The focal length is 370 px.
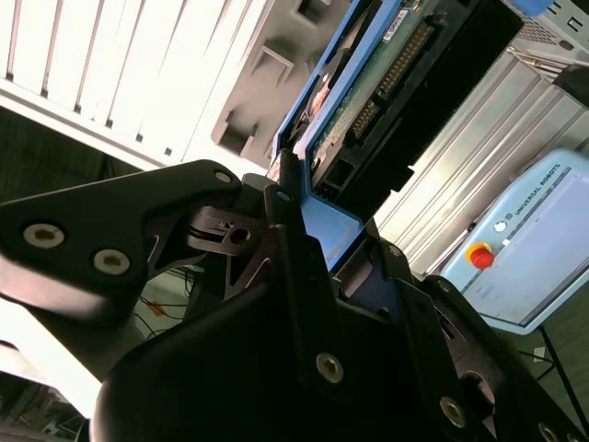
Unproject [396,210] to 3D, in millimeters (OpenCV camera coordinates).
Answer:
(150, -12, 530)

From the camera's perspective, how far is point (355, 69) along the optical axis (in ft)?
0.46

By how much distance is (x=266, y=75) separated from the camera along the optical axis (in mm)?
421

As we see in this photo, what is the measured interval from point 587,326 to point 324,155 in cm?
229.4

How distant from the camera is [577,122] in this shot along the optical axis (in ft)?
1.51

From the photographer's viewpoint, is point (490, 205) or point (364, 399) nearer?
point (364, 399)

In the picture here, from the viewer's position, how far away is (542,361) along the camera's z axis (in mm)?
1778

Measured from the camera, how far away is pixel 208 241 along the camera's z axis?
0.11m

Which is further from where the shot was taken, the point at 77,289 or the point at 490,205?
the point at 490,205

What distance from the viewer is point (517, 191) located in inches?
18.39

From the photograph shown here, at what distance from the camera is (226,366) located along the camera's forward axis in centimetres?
6.4

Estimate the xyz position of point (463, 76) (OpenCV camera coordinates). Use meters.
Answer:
(0.053, -0.045, 0.113)

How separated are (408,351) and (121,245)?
0.07 metres

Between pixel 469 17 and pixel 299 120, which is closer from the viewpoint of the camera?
pixel 469 17

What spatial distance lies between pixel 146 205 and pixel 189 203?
0.01 m

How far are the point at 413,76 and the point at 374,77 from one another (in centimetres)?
1.4

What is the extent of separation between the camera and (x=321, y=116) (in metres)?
0.16

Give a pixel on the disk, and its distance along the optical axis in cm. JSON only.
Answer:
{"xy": [386, 77], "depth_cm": 11.9}
